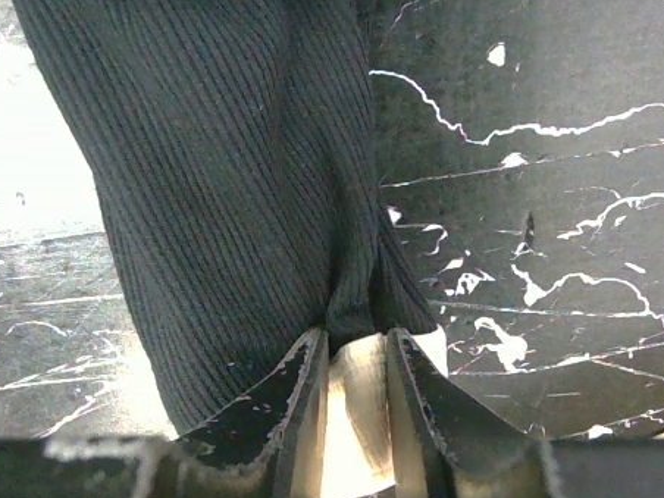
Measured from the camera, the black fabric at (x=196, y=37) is 0.106 metres away.
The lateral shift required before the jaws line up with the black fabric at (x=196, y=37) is 0.029 metres left.
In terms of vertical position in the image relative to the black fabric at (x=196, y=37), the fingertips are further down.
